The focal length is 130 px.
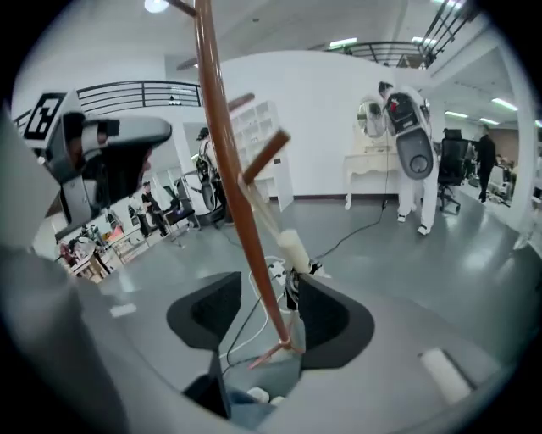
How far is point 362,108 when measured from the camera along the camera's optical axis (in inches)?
50.01

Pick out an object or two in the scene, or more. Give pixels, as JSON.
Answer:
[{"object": "coat rack", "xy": [222, 145]}, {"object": "umbrella", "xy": [292, 291]}]

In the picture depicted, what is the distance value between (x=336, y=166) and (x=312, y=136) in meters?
0.627

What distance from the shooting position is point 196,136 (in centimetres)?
281.8

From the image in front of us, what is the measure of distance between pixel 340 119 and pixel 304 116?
0.556m

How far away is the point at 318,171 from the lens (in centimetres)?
202.4

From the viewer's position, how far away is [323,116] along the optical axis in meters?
1.601

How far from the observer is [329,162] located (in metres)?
1.874

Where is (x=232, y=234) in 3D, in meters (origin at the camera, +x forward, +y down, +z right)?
(1.714, 0.283, -0.535)

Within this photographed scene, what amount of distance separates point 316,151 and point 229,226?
1865mm

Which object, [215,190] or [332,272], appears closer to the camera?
[332,272]

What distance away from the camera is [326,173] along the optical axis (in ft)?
6.444

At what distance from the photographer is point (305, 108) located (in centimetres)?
166.4

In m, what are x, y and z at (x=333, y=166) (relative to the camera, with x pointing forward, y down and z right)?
(1.864, -0.756, 0.989)

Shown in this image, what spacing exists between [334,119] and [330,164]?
714 mm

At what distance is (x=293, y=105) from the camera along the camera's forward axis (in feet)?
5.630
